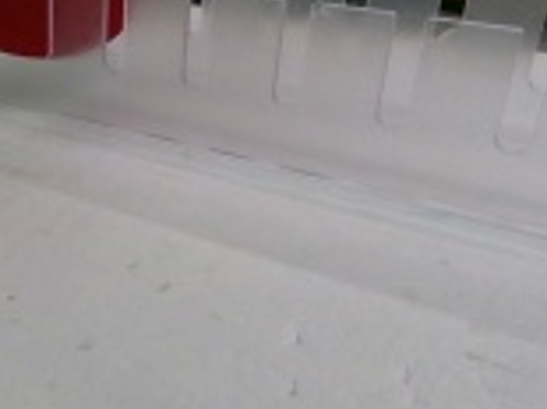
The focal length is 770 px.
Determine whether the point at (255, 132) is located at a distance greater than 10 centimeters from the camera. Answer in JSON. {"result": true}
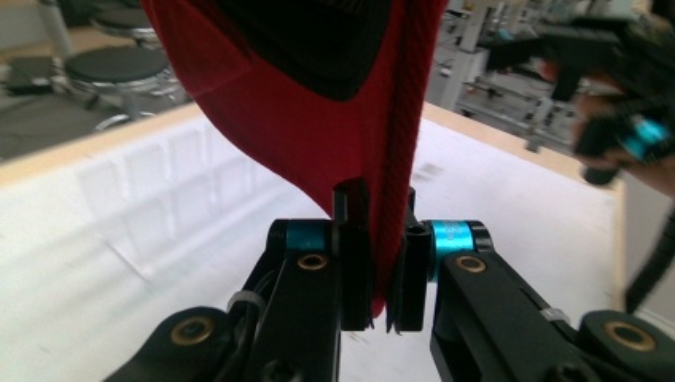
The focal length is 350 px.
Determine whether the point at (293, 206) is located at a distance greater than 50 centimeters from the camera. Answer in JSON. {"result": false}
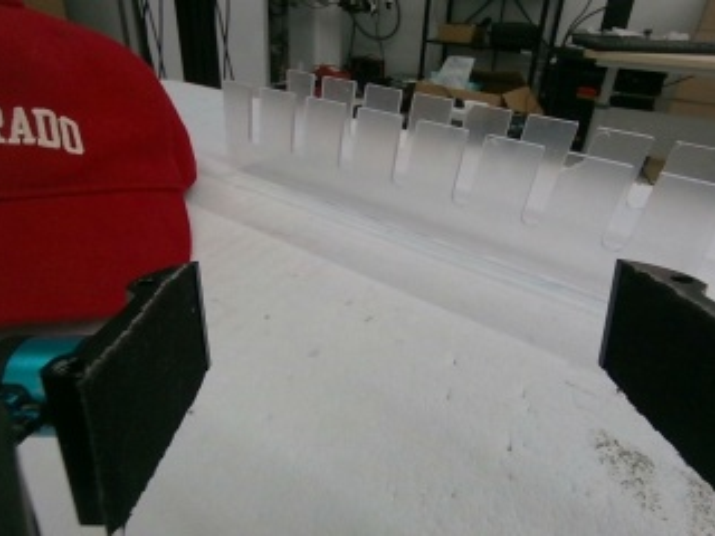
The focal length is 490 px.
Determine whether the point at (532, 389) is located at a distance greater than 40 centimeters from the camera. Answer in JSON. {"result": false}
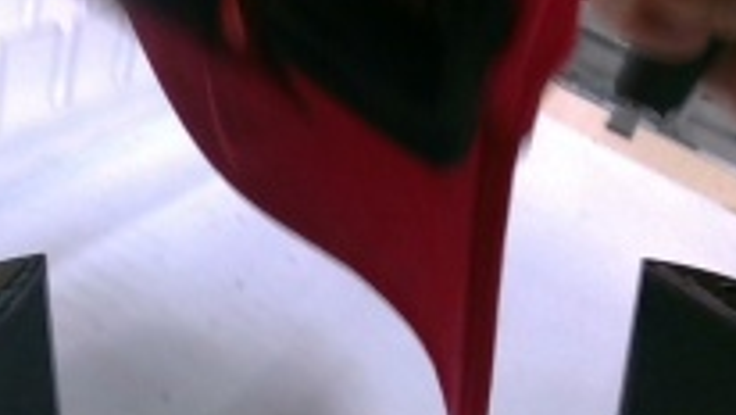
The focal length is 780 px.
Determine whether the point at (187, 273) is located at a distance greater than 70 centimeters from the camera. Answer in JSON. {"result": false}
